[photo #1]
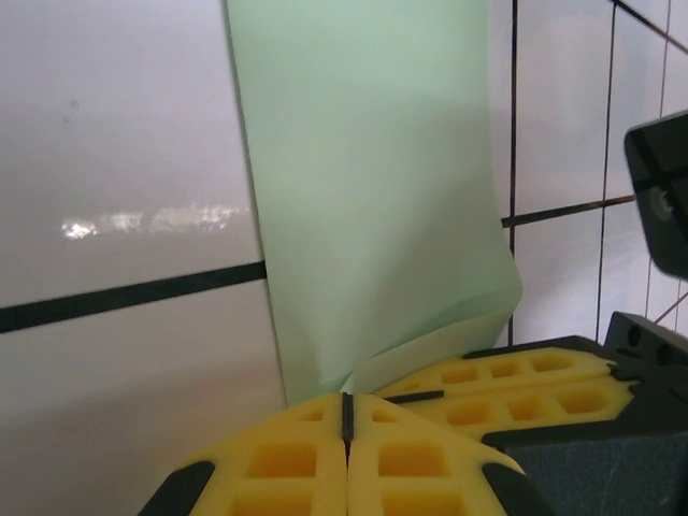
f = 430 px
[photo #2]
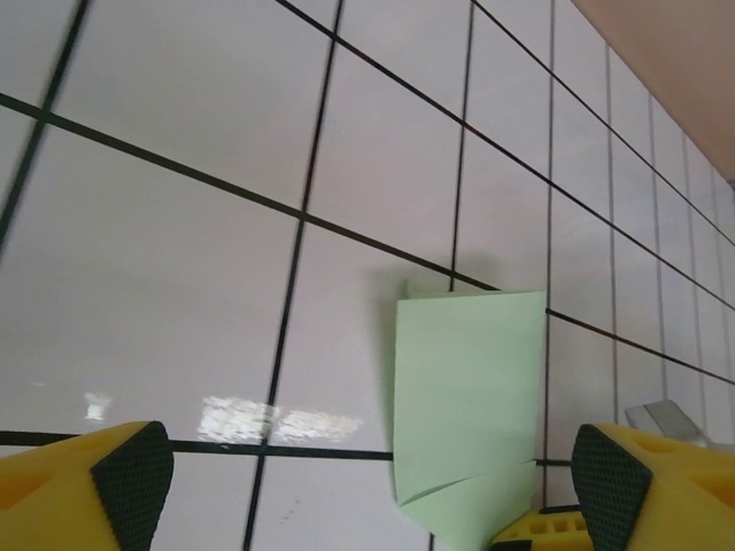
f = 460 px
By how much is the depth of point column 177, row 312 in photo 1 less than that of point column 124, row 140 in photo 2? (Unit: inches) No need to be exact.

3 in

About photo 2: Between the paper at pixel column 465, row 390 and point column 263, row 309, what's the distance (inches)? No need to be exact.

approximately 5 in

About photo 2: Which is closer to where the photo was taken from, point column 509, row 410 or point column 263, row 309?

point column 263, row 309

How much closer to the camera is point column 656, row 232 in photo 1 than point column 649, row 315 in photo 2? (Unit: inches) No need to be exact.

12 in

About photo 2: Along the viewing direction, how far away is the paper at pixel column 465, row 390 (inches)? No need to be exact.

approximately 10 in

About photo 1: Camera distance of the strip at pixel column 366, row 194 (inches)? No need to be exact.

approximately 4 in

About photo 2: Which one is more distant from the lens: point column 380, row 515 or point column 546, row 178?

point column 546, row 178

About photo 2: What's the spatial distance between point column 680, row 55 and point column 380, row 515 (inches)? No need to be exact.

approximately 23 in

